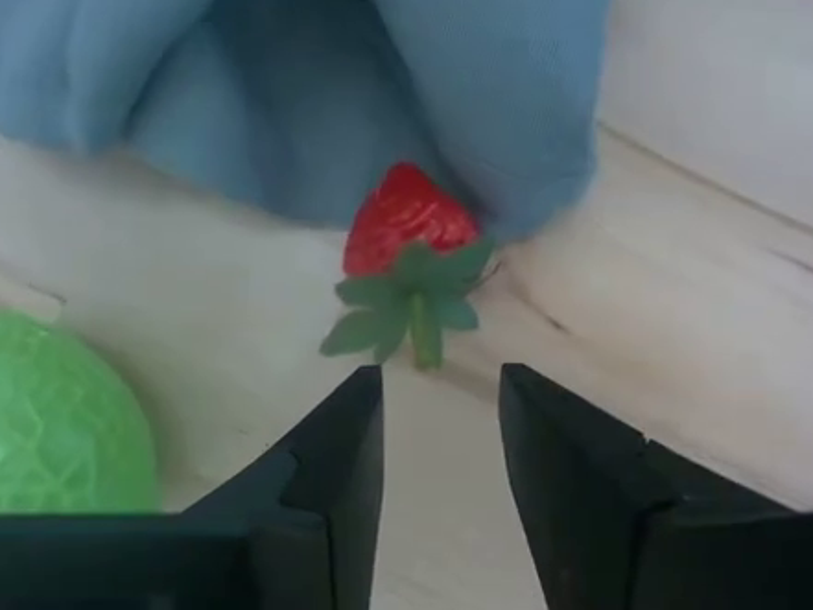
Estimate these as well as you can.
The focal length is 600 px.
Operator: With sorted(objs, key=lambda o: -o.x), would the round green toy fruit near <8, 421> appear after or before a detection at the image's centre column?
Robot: after
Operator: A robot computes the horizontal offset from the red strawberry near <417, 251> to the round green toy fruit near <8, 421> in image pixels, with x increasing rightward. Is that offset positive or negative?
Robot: negative
